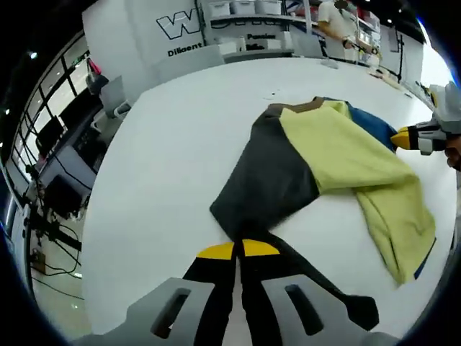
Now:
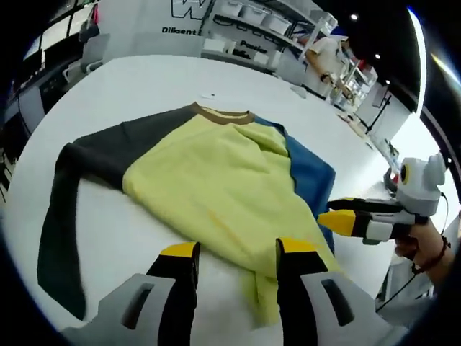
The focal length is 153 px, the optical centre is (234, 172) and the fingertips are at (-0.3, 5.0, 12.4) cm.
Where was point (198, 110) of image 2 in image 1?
[282, 106]
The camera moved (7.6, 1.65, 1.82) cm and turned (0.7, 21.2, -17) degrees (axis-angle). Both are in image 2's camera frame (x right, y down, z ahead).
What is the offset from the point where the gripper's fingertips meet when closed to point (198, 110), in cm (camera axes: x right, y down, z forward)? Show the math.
Match in image 1: (282, 106)
Lens distortion: too large to triangulate
Estimated depth ≈ 25.9 cm
Right of the camera ≈ -6.5 cm
Down from the camera ≈ -11.4 cm
Offset = (right, down, depth) - fingertips = (-6.5, -11.4, 25.9) - (-0.3, 5.0, 12.4) = (-6.2, -16.4, 13.5) cm
Between the fingers? no
